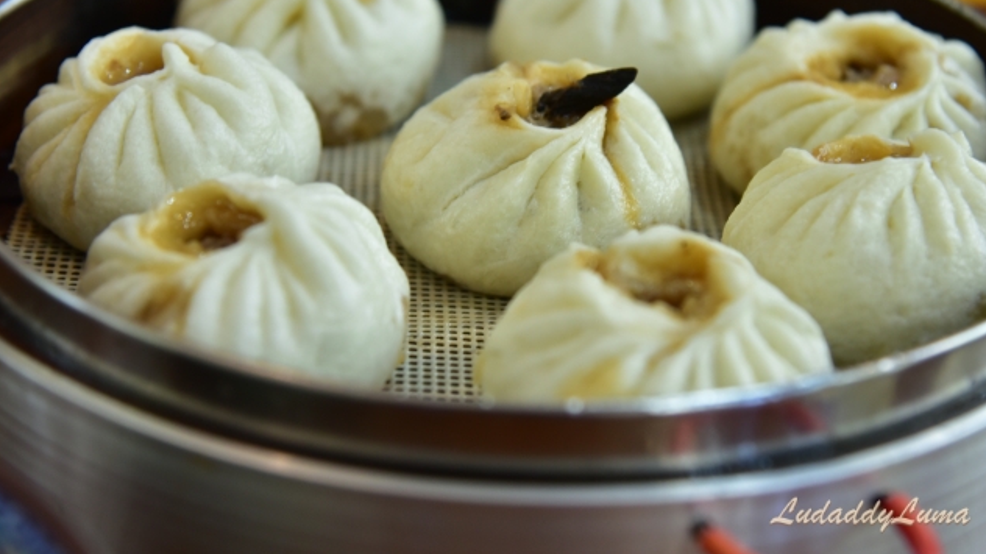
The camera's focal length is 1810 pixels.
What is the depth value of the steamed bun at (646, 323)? It's roughly 357mm from the lens.
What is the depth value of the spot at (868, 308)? It's roughly 384mm from the lens.
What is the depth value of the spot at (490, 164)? It's roughly 416mm from the lens.
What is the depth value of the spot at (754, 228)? It's roughly 401mm from the lens.
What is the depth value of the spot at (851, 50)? It's roughly 456mm from the lens.
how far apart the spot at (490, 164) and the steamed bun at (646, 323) Close to 74mm.
